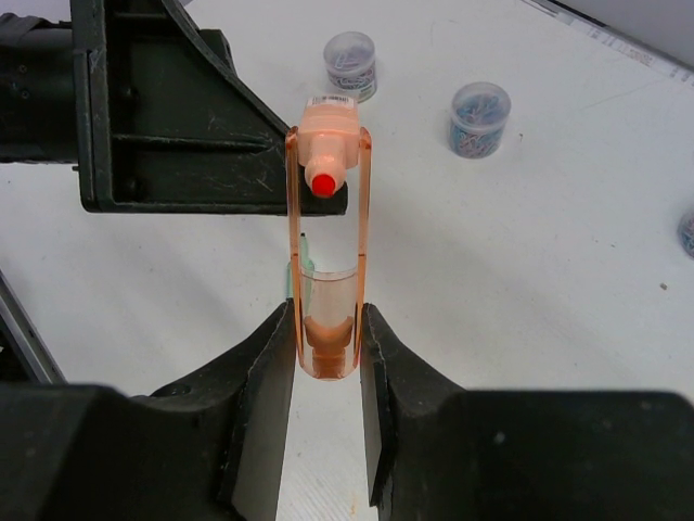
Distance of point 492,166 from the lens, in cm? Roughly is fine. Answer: 46 cm.
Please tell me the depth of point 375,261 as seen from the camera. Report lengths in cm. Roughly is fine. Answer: 44 cm.
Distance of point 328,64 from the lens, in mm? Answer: 477 mm.
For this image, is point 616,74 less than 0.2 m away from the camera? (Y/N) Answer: N.
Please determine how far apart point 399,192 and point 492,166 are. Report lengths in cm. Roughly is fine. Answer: 10 cm.
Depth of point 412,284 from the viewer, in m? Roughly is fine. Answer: 0.42 m.
